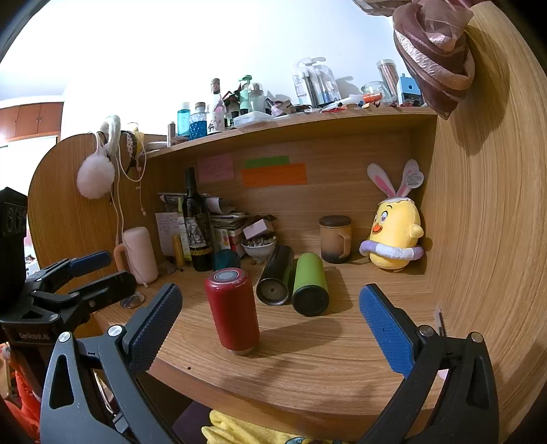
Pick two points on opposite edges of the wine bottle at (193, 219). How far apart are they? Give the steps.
Physical size ≈ 7.1 cm
Edge pixels: (184, 221), (209, 217)
Size in pixels = √((209 - 184)² + (221 - 217)²) = 25 px
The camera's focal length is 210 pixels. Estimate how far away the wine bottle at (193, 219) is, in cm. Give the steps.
Depth = focal length × physical size / size in pixels = 210 × 7.1 / 25 = 59.6 cm
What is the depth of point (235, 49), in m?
0.572
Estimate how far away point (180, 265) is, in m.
0.632
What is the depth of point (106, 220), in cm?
46.0
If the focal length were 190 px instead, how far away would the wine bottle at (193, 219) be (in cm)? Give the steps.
Depth = focal length × physical size / size in pixels = 190 × 7.1 / 25 = 54.0 cm
